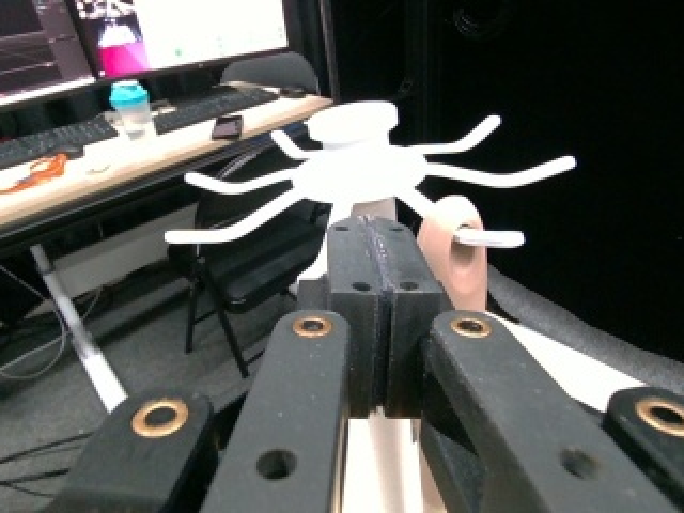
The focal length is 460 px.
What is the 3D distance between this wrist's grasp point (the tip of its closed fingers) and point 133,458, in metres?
0.071

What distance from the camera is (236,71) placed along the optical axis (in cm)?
169.1

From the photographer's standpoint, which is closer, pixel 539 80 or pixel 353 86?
pixel 539 80

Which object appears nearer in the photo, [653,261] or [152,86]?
[653,261]

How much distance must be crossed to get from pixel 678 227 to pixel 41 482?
1749mm

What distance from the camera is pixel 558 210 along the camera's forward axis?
1.354m

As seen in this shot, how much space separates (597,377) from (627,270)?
0.823m

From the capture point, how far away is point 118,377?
1.510 m

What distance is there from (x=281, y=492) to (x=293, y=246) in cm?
127.5

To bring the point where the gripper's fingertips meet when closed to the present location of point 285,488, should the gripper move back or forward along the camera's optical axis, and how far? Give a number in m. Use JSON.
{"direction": "back", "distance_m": 0.066}

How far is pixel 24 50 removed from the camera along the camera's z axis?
123.2 cm

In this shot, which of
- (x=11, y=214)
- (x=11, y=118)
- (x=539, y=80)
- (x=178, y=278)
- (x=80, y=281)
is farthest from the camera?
(x=178, y=278)

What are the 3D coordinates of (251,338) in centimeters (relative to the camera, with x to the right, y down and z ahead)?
(-32.2, 29.0, 162.7)

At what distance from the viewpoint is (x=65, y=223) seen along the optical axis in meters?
0.878

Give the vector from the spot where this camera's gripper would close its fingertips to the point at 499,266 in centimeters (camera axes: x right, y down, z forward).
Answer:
(54.6, 2.8, 153.6)

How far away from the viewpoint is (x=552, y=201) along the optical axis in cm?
135.6

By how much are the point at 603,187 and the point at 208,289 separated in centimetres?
105.2

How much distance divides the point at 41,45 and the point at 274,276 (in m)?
0.915

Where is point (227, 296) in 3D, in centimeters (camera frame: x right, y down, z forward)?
(-29.1, 10.1, 117.0)

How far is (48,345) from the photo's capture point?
1.663 metres

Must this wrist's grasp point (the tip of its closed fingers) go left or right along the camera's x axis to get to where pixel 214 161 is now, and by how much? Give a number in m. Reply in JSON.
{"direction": "left", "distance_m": 0.298}

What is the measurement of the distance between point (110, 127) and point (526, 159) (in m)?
1.210

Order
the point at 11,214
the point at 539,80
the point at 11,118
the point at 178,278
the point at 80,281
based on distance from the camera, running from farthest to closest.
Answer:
the point at 178,278, the point at 80,281, the point at 11,118, the point at 539,80, the point at 11,214

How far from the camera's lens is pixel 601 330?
1.423m

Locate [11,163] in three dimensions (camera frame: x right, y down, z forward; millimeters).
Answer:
(-816, -230, 1113)

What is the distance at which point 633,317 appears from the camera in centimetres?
131.5

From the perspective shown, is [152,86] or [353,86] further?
[152,86]
